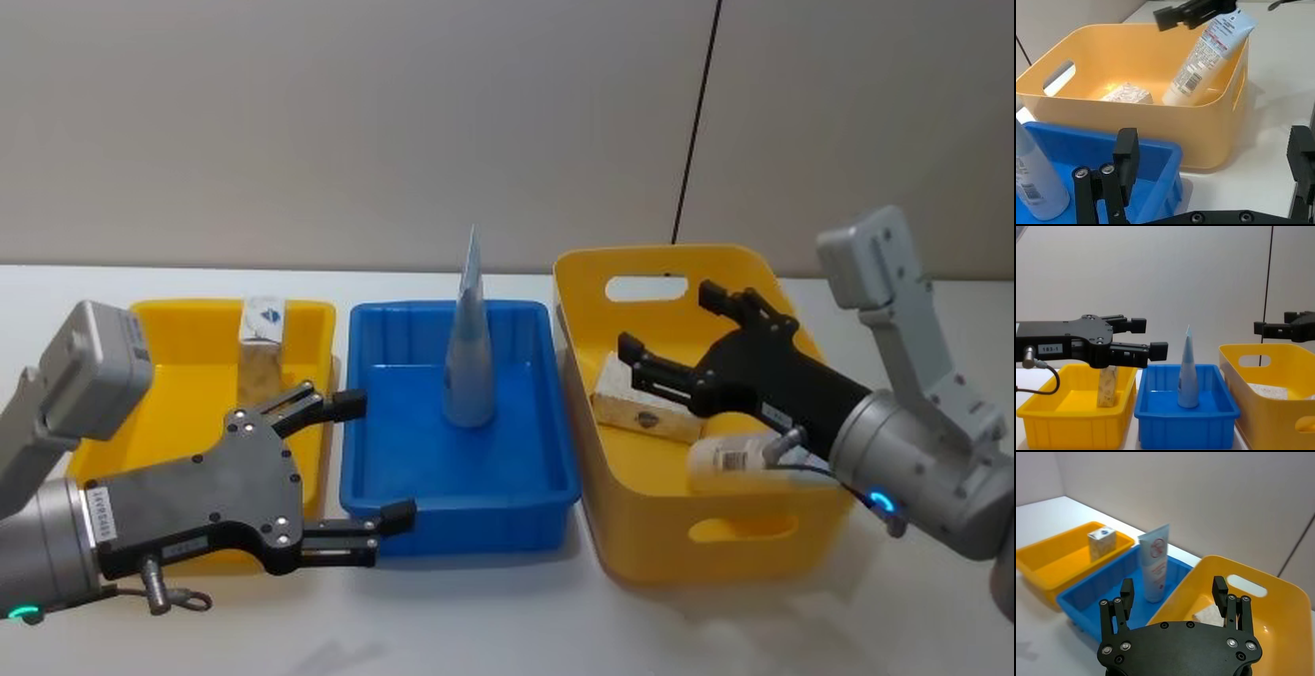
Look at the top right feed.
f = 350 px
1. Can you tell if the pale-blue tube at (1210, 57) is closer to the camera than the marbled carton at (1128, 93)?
yes
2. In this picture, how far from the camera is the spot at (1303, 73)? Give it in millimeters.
583 mm
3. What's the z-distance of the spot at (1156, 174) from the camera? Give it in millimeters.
442 mm
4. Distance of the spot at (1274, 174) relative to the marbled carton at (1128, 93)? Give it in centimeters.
24.1 cm
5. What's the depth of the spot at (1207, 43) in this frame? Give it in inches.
16.4 in
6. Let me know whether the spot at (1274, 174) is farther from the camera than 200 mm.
yes
